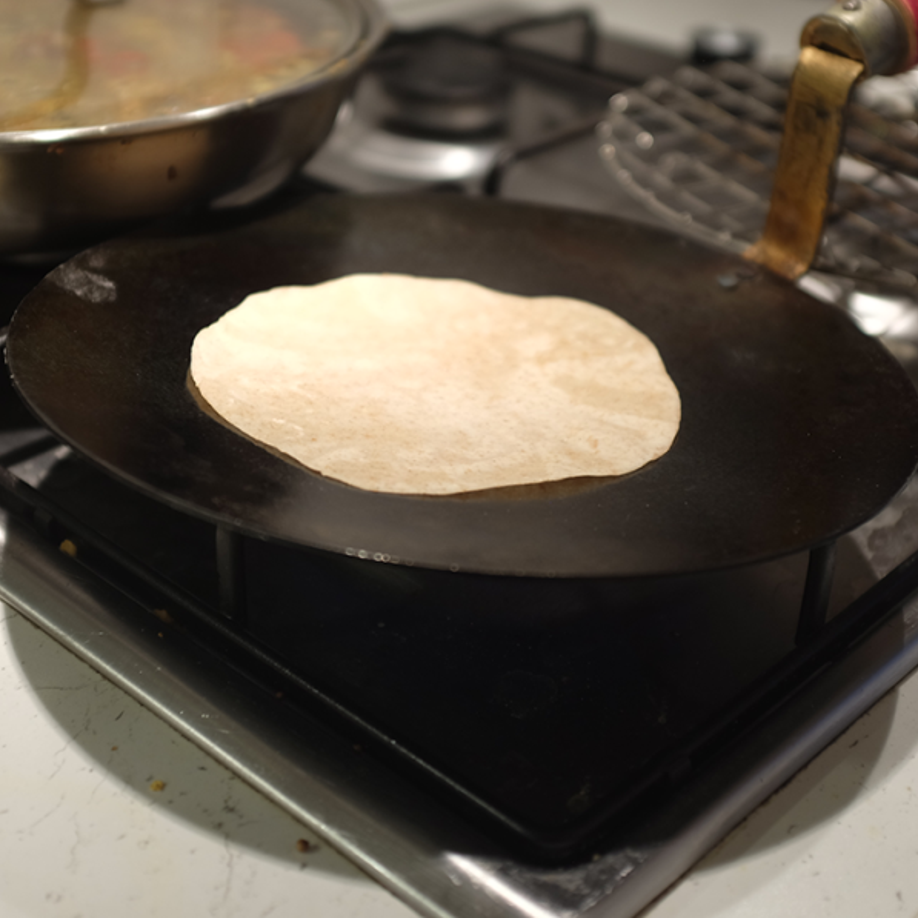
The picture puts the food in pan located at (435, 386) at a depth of 21.3in.
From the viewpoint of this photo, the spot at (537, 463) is 19.8in away.
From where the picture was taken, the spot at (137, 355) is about 20.7in away.
